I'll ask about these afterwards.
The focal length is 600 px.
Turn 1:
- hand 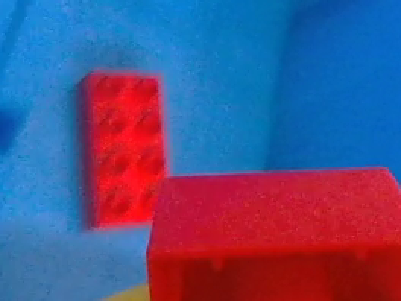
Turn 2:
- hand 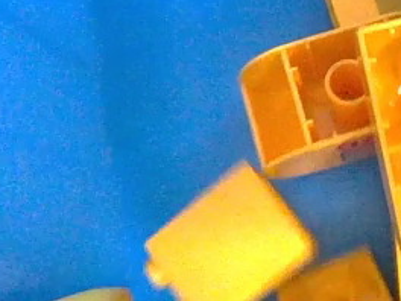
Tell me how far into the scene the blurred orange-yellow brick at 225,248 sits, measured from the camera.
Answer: 16.8 centimeters
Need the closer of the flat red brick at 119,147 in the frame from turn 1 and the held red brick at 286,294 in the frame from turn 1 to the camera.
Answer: the held red brick
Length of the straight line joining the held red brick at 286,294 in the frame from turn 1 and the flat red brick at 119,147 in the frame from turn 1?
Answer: 19.0 centimeters
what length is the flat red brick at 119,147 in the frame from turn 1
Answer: 6.4 centimeters
